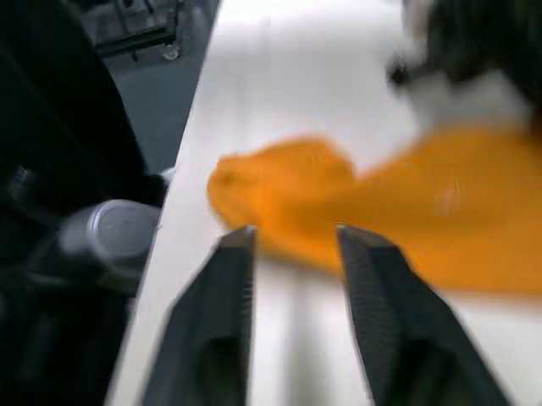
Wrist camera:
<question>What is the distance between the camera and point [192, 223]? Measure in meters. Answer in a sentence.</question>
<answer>The camera sees point [192, 223] at a depth of 0.176 m.</answer>
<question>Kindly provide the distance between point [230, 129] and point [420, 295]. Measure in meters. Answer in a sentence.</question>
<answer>Point [420, 295] lies at a distance from point [230, 129] of about 0.170 m.</answer>
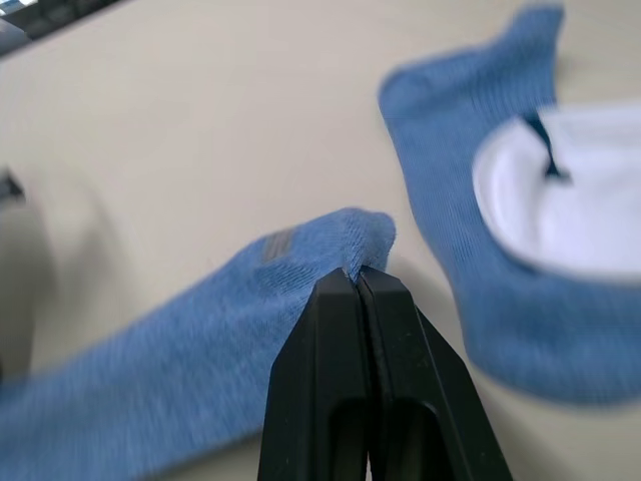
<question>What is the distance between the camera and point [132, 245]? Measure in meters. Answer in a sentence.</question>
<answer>The camera sees point [132, 245] at a depth of 0.198 m.</answer>
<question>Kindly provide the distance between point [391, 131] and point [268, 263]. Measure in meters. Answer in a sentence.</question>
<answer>Point [268, 263] lies at a distance from point [391, 131] of about 0.109 m.</answer>
